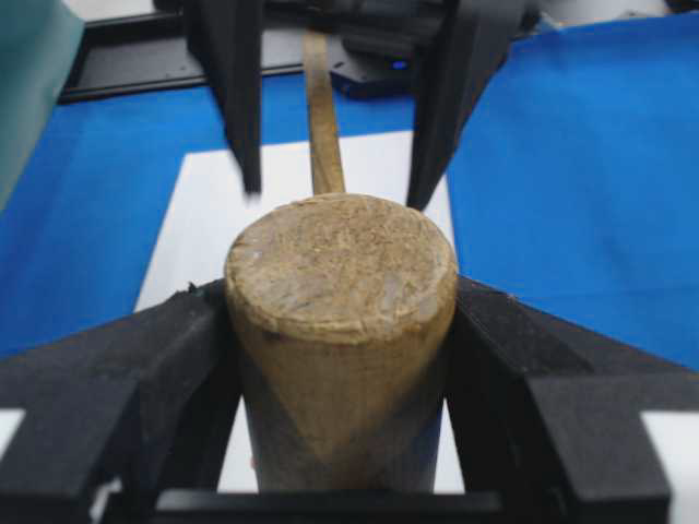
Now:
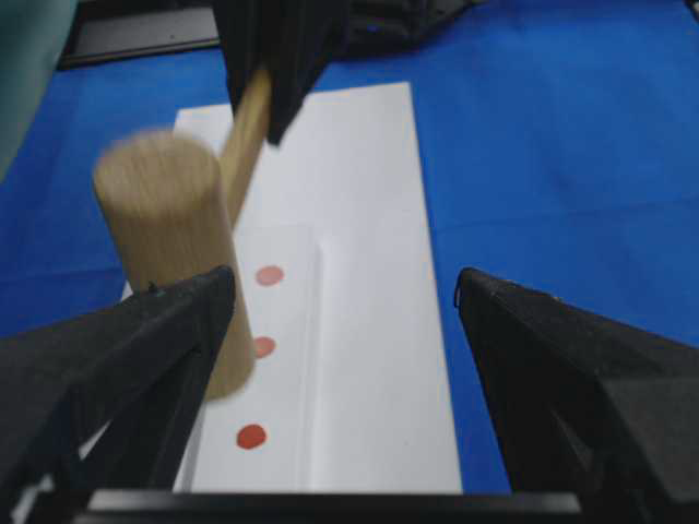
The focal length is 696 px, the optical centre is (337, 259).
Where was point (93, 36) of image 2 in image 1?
[99, 65]
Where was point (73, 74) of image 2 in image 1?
[75, 110]
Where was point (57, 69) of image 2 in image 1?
[58, 103]
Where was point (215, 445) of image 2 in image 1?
out of view
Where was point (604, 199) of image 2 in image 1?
[668, 278]
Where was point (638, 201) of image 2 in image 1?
out of view
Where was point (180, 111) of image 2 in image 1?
[187, 157]
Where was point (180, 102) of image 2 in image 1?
[187, 145]
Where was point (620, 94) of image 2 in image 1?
[681, 147]
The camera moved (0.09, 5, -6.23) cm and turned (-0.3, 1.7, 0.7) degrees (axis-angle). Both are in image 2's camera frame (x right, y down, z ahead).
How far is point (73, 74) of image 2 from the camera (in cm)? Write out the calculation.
Match in image 1: (75, 110)
Lens distortion: small
With the camera's turn undone = (75, 110) rotated by (0.3, -1.7, -0.7) degrees = (49, 108)
Parallax in y = 108 - 74 = 34 px
Pixels from centre = 108 - 259 = -151 px
Depth = (focal length * move down - pixels from centre * move ahead) / parallax = (696 * 5 - (-151) * (-6.23)) / 34 = (3480 - 940.73) / 34 = 2539.27 / 34 = 74.7 cm
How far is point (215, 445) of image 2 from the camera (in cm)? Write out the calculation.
Match in image 1: out of view, so can't triangulate
Depth ~ 37.2 cm
